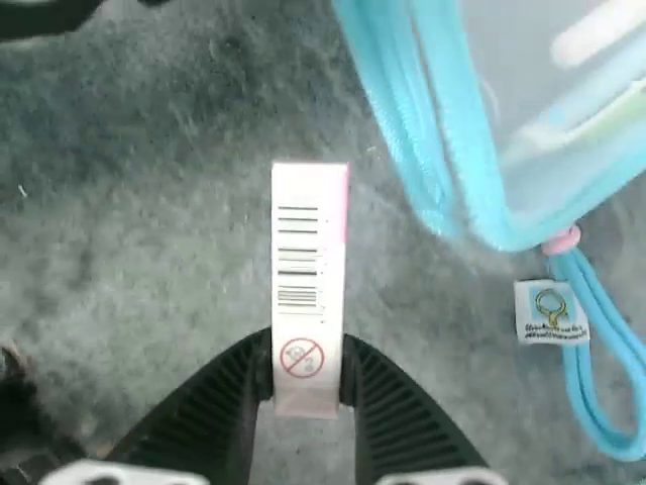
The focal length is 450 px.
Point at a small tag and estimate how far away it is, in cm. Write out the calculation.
Pixel: (551, 313)
Opposite edges: (515, 313), (583, 311)
Size in pixels = √((583 − 515)² + (313 − 311)²) = 68 px
Physical size ≈ 3.1 cm
Distance = focal length × physical size / size in pixels = 450 × 3.1 / 68 = 20.5 cm
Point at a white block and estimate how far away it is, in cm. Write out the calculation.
Pixel: (309, 263)
Opposite edges: (271, 289), (343, 291)
Size in pixels = √((343 − 271)² + (291 − 289)²) = 72 px
Physical size ≈ 1.7 cm
Distance = focal length × physical size / size in pixels = 450 × 1.7 / 72 = 10.6 cm
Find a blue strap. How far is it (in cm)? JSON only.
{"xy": [578, 389], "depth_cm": 21.9}
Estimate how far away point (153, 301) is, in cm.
19.9
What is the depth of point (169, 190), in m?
0.183
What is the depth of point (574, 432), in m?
0.229
